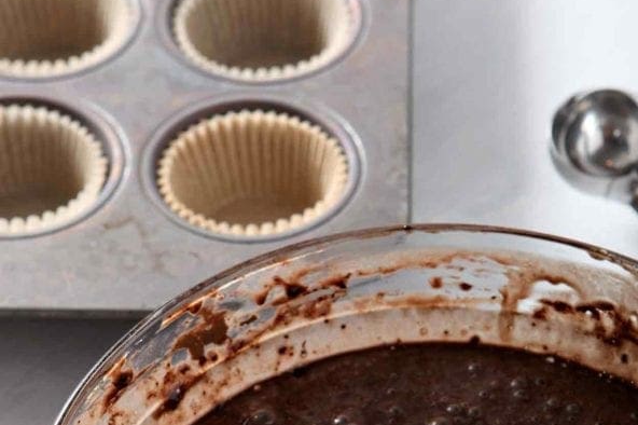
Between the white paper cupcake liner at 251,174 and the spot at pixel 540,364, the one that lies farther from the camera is the white paper cupcake liner at 251,174.
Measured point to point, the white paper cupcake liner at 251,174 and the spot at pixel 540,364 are 17.1 cm apart.
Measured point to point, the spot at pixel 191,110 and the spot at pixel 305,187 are 5.1 cm apart.
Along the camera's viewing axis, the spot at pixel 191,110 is 75.3 cm out.
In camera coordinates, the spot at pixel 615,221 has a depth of 75.6 cm.
